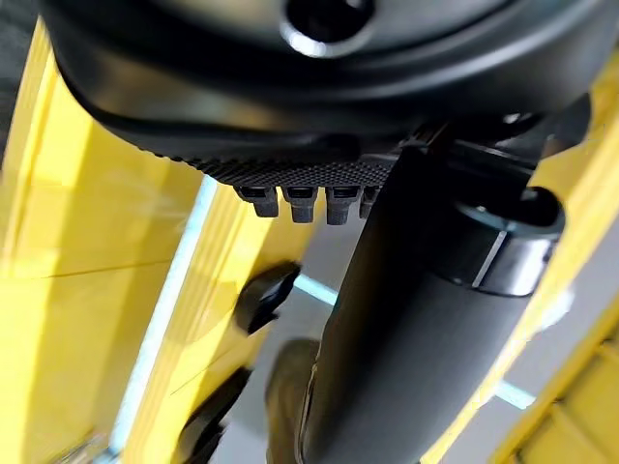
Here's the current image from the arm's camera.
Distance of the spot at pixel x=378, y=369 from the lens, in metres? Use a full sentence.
The z-distance from the camera to the spot at pixel x=378, y=369 is 0.064 m.
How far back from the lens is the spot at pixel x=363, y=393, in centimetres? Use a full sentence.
From the lens, the spot at pixel x=363, y=393 is about 6.8 cm away.
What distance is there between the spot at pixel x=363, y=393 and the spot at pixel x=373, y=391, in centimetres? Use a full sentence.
The spot at pixel x=373, y=391 lies at a distance from the spot at pixel x=363, y=393 of about 0.3 cm.
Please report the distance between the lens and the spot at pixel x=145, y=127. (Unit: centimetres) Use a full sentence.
The distance from the camera to the spot at pixel x=145, y=127 is 5.4 cm.
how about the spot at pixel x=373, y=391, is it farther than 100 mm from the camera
No.
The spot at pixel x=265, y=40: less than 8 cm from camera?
Yes.
